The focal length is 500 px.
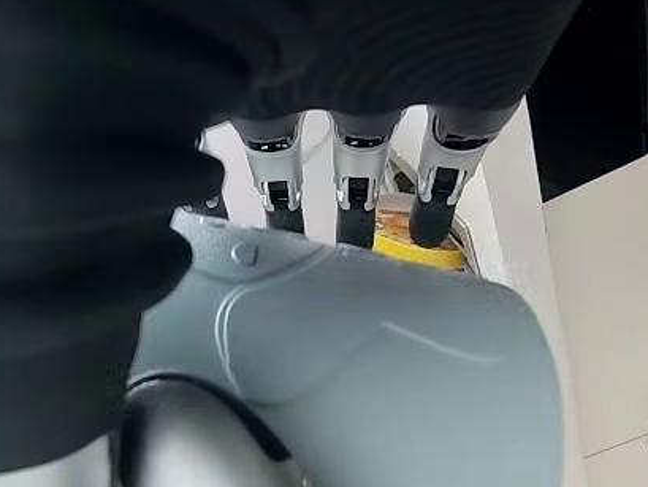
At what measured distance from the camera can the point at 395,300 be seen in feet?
0.32

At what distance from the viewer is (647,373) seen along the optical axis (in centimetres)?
58.4

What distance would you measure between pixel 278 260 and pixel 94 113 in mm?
52

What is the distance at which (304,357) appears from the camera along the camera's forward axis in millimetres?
90

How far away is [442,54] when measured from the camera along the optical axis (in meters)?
0.08

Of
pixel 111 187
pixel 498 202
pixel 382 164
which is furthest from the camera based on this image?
pixel 498 202

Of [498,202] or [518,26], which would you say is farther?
[498,202]

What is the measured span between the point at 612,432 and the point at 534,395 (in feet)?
2.20

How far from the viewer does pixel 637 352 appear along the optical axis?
560 millimetres

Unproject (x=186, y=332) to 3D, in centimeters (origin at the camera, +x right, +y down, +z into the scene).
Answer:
(-2.5, 1.6, 8.8)

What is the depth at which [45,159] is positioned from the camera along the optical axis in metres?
0.04

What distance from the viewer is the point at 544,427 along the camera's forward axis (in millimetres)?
95

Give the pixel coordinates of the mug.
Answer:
[382,413]

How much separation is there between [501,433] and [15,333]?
84 millimetres

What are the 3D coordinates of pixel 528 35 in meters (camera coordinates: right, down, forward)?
(0.029, -0.029, 0.077)

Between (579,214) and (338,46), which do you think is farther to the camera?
(579,214)

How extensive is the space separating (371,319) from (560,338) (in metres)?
0.47

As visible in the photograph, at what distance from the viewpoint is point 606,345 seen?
54.4cm
